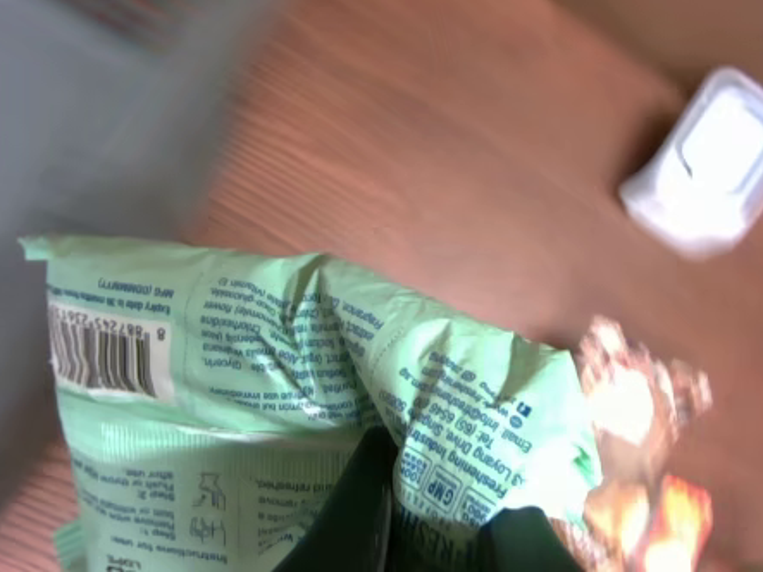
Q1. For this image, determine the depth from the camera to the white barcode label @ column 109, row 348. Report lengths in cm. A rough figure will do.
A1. 10 centimeters

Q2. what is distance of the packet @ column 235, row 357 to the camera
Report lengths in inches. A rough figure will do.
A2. 4 inches

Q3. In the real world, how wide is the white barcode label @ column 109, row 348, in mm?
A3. 14 millimeters

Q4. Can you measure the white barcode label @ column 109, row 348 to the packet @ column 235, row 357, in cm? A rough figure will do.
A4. 3 centimeters

